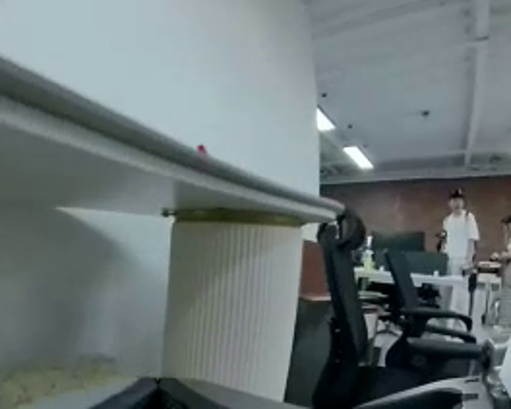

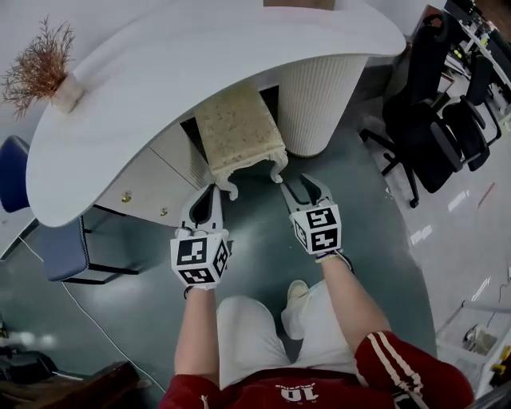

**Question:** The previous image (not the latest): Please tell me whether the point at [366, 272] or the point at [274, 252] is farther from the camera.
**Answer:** the point at [366, 272]

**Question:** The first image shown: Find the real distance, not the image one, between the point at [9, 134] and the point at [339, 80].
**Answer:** roughly 378.9 centimeters

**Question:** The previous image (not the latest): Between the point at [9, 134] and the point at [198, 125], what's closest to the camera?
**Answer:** the point at [9, 134]

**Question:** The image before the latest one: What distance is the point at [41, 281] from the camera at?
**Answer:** roughly 53.5 centimeters

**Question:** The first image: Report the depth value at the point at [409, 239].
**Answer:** roughly 338.3 centimeters

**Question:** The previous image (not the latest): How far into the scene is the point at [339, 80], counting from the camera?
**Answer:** roughly 346.1 centimeters

